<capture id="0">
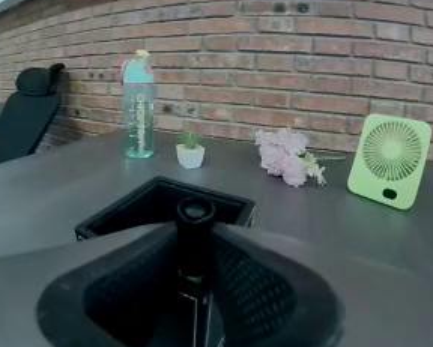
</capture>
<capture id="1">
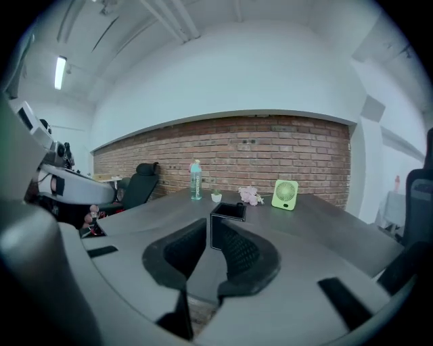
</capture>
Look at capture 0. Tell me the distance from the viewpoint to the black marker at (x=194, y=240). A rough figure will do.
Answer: 11cm
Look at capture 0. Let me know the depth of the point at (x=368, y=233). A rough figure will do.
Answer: 32cm
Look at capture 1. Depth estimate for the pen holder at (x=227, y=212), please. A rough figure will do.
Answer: 30cm
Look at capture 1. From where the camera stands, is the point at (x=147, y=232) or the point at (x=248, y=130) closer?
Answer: the point at (x=147, y=232)
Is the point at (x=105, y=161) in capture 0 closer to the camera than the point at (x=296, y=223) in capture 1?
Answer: no
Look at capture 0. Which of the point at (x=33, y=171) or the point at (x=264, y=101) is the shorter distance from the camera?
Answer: the point at (x=33, y=171)
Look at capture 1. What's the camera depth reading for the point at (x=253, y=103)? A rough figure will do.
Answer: 69cm
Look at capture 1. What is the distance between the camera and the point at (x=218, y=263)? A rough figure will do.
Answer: 21cm
